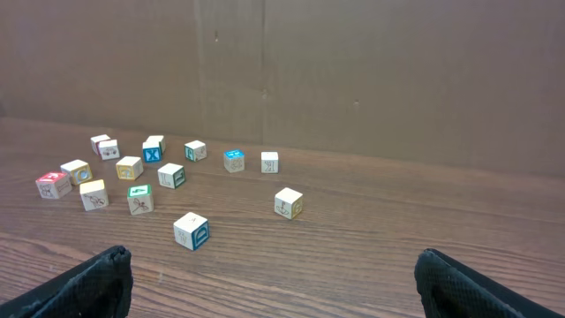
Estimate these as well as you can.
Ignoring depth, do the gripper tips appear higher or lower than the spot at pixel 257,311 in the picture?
In the picture, the gripper tips appear higher than the spot at pixel 257,311.
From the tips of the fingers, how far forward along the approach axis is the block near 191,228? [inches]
About 8.0 inches, forward only.
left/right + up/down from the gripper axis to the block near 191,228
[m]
Move 0.108 metres left and 0.148 metres down.
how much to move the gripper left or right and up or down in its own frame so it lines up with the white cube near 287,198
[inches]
You'd move 0.3 inches right and 5.9 inches down.
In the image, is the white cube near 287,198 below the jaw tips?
No.
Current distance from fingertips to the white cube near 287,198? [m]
I estimate 0.312 metres.
